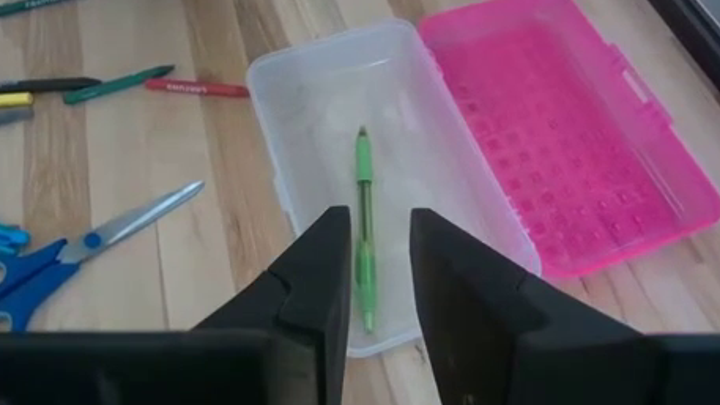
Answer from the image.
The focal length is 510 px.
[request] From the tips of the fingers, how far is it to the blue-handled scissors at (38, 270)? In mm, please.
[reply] 303mm
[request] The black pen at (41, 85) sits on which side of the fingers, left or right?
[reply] left
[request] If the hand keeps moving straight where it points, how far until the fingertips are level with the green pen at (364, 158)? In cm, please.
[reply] 24.1cm
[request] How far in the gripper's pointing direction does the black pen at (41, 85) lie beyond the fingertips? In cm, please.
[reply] 29.2cm
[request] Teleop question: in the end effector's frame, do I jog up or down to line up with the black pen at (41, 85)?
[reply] down
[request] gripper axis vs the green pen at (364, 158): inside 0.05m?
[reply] no
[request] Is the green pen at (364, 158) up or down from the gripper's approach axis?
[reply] down
